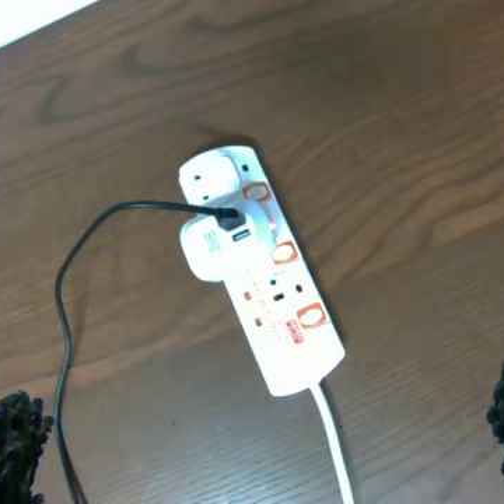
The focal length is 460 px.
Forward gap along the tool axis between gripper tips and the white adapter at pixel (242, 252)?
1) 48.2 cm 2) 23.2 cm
2
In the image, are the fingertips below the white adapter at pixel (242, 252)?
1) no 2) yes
2
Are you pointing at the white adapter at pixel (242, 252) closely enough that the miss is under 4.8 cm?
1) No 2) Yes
1
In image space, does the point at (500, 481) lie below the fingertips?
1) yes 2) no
1
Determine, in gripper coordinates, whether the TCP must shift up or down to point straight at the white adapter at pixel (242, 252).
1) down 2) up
1
